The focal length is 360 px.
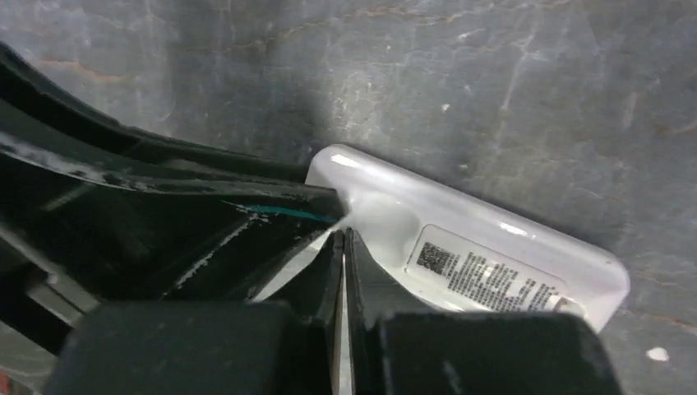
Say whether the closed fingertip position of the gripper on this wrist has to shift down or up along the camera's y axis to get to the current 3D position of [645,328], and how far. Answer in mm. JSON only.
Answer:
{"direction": "down", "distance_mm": 36}

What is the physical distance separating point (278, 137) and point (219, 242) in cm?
6.9

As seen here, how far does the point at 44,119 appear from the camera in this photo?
0.106 meters

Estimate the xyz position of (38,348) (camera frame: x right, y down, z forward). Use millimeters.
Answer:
(-75, 37, 86)

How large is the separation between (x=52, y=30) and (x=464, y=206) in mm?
228

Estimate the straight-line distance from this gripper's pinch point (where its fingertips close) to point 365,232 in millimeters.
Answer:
11

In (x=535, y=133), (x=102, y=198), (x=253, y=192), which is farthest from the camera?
(x=535, y=133)

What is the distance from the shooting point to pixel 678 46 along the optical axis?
0.119 m

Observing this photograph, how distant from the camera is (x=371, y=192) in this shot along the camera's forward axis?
15.1cm

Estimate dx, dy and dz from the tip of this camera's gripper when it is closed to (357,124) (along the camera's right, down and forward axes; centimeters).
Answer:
(0.6, -4.9, 0.6)

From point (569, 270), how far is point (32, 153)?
17.1 cm

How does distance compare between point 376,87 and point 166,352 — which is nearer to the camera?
point 166,352

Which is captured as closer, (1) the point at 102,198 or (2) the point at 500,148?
(1) the point at 102,198

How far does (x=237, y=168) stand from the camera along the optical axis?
13.8 centimetres

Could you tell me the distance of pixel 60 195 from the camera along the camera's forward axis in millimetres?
84

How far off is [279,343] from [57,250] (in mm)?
83

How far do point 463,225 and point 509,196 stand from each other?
0.92 inches

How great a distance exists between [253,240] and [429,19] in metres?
0.107

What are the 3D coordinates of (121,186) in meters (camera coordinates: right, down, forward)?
(-0.058, -0.003, 0.091)

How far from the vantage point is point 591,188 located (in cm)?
13.7

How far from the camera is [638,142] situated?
129 mm

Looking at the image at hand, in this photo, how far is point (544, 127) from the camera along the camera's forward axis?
13.6 cm

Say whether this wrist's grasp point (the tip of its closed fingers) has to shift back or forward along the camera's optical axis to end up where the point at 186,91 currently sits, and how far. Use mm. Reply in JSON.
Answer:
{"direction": "forward", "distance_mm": 25}

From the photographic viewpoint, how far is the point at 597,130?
0.131m

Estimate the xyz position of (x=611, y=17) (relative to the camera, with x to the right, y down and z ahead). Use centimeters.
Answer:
(9.2, -6.2, 12.2)

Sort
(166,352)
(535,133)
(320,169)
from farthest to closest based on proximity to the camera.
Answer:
(320,169)
(535,133)
(166,352)

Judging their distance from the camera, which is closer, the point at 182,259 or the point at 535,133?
the point at 182,259
